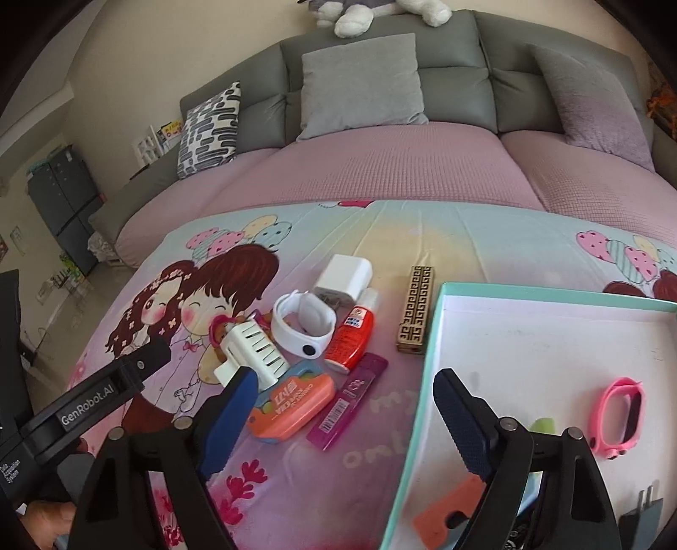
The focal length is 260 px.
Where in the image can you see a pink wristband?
[622,417]

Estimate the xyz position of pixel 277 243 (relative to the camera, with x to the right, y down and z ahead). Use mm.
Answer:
(-85, -72, 326)

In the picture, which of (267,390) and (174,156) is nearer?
(267,390)

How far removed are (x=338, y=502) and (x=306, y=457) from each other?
0.040 metres

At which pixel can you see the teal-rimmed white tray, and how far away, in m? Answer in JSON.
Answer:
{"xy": [427, 372], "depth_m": 0.150}

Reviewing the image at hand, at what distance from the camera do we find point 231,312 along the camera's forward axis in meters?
0.266

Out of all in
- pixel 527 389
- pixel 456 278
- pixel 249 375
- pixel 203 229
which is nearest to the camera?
pixel 249 375

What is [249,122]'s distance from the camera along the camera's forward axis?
0.862 metres

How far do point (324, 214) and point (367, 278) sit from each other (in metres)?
0.157

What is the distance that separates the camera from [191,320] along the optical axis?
0.906 feet

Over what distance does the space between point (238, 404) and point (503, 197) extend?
418mm

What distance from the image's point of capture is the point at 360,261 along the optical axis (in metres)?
0.236

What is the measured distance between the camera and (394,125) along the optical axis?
605 mm

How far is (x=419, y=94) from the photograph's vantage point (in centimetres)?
56.4

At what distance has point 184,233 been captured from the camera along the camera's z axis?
1.491 feet

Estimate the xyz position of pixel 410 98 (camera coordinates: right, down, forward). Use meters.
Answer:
(0.193, -0.573, 0.565)

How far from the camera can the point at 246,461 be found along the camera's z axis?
159mm

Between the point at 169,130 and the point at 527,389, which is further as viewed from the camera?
the point at 169,130

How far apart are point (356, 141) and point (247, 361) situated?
1.942 ft
